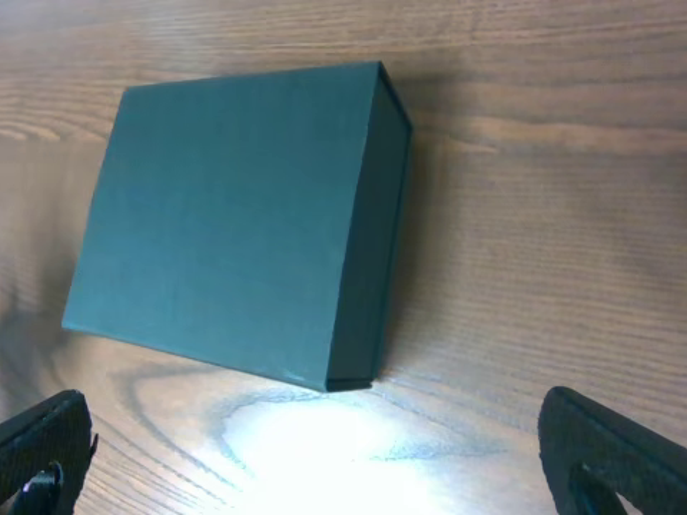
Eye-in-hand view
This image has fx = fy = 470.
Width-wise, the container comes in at 21 centimetres.
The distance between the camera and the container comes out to 27 centimetres.
